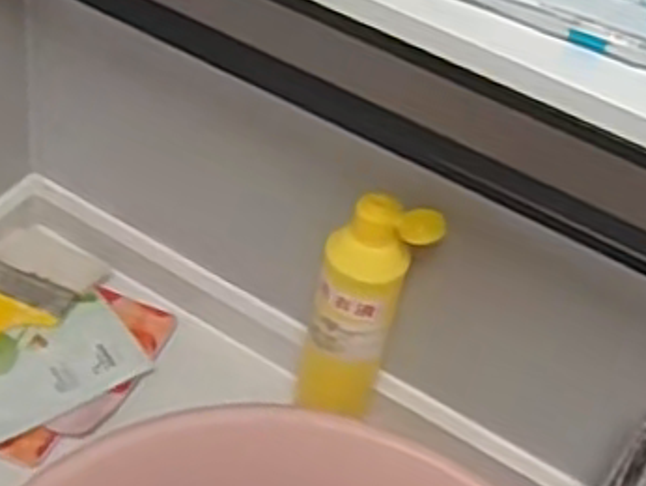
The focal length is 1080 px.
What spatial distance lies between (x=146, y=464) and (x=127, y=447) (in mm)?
18

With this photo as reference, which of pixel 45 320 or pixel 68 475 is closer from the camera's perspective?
pixel 68 475

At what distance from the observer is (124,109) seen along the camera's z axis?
2.968ft

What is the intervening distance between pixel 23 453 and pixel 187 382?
0.474 feet

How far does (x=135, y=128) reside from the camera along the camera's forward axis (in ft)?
3.029

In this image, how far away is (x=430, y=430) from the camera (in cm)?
85.9

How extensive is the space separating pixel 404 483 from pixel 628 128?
30.5 cm

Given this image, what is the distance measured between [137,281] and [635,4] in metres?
0.524

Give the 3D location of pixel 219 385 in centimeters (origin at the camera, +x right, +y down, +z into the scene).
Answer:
(-8.4, 11.4, 87.6)

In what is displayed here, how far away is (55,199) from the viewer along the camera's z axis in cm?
88.9

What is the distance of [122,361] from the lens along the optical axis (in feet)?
2.706

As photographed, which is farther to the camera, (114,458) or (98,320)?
(98,320)

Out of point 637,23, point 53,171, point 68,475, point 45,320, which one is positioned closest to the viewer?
point 637,23

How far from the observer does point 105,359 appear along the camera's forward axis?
2.698 feet

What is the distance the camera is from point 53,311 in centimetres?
83.7

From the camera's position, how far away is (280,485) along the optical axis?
68.8 centimetres

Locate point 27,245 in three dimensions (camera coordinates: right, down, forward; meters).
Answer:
(-0.252, 0.003, 0.904)

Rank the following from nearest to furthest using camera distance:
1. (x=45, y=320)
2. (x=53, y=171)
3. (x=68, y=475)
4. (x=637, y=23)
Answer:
(x=637, y=23) → (x=68, y=475) → (x=45, y=320) → (x=53, y=171)

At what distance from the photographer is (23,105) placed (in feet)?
2.869

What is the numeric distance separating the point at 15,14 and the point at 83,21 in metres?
0.053

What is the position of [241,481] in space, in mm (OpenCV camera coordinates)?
(-51, 146, 677)

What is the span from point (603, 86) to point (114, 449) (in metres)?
0.339

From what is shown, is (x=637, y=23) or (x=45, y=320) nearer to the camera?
(x=637, y=23)
